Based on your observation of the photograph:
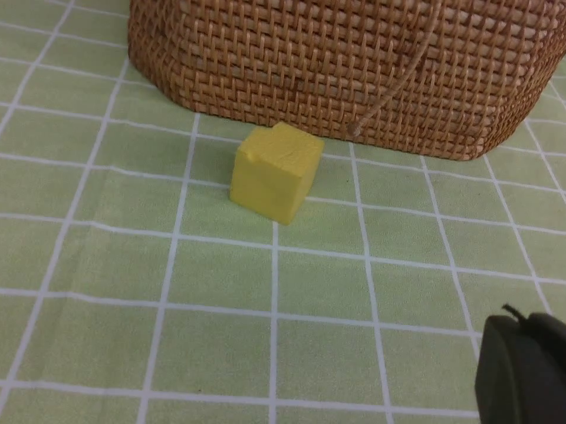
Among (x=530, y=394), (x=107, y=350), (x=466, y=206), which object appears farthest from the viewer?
(x=466, y=206)

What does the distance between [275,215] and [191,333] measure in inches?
3.04

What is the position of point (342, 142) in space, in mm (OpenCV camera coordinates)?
(39, -45, 344)

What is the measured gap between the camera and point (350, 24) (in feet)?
0.902

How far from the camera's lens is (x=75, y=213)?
10.35 inches

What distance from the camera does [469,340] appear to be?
0.264m

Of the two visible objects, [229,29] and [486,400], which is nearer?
[486,400]

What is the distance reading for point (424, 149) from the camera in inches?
13.49

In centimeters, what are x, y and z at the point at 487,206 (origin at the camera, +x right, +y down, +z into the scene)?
(13.5, -0.4, 34.5)

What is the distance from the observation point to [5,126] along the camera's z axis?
0.968 feet

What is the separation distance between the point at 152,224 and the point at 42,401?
97 mm

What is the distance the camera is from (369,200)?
0.321 meters

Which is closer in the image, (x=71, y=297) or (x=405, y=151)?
(x=71, y=297)

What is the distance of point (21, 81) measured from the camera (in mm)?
325

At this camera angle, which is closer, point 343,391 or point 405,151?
point 343,391

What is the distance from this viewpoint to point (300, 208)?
0.301m

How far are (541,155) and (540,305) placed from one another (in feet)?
0.504

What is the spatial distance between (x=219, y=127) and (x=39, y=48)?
0.125m

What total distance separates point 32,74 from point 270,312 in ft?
0.693

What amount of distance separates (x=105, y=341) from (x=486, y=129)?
0.240 metres

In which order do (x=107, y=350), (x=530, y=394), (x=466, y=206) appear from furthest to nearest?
(x=466, y=206)
(x=107, y=350)
(x=530, y=394)

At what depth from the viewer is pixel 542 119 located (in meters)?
0.436

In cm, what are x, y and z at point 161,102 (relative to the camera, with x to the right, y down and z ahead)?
(-7.6, -6.8, 34.0)
